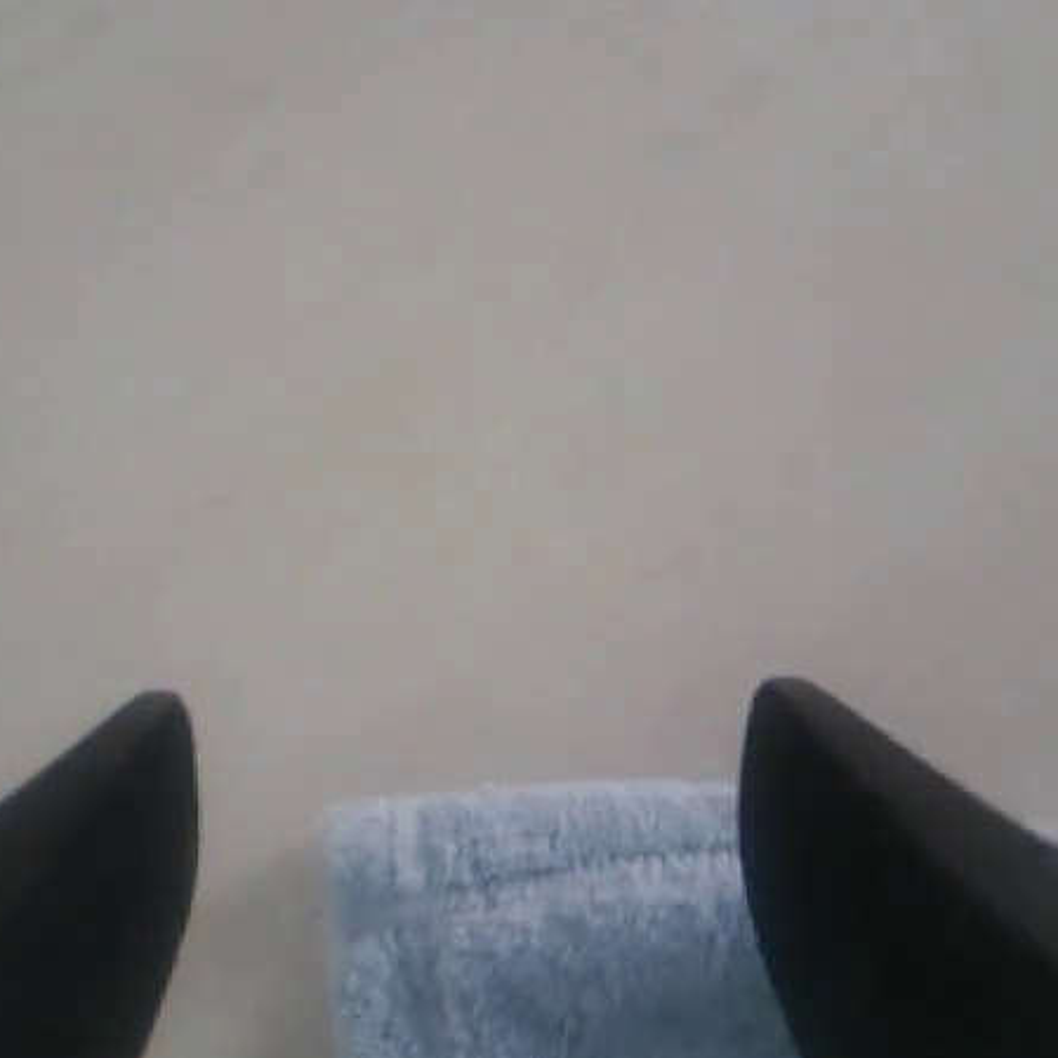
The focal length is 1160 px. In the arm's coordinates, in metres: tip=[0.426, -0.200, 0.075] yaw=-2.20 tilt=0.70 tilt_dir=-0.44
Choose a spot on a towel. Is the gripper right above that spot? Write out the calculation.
Towel: at (550, 967)
Spot straight below the gripper: (558, 858)
Offset right in the picture ≈ -0.001 m
Offset up in the picture ≈ -0.017 m
Picture right, in the arm's axes = (cos(yaw), sin(yaw)) = (cos(-2.20), sin(-2.20)) = (-0.589, -0.808)
Picture up, in the arm's axes = (-sin(yaw), cos(yaw)) = (0.808, -0.589)
Move = offset right × picture right + offset up × picture up = -0.001 × (-0.589, -0.808) + (-0.017) × (0.808, -0.589) = (-0.013, 0.011) m
Target = tip + move = (0.426, -0.200) + (-0.013, 0.011) = (0.413, -0.189) m
Length of the move = √((-0.013)² + 0.011²) = 0.017 m
Lined up (within 0.02 m)? 0.017 < 0.02, so yes
